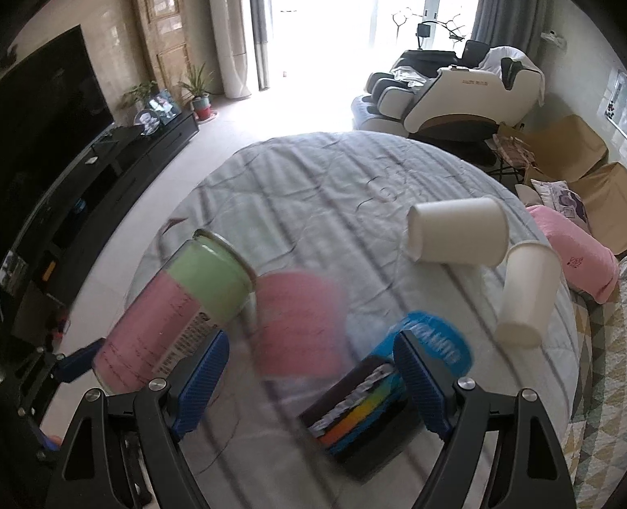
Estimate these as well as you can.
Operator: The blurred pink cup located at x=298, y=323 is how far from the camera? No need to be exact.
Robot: 14 centimetres
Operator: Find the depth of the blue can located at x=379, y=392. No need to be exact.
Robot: 11 centimetres
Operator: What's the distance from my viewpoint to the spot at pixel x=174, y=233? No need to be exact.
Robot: 24 centimetres
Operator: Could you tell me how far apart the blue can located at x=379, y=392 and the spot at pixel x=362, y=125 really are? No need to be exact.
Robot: 167 centimetres
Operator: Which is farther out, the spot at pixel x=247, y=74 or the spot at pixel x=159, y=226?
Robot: The spot at pixel x=247, y=74
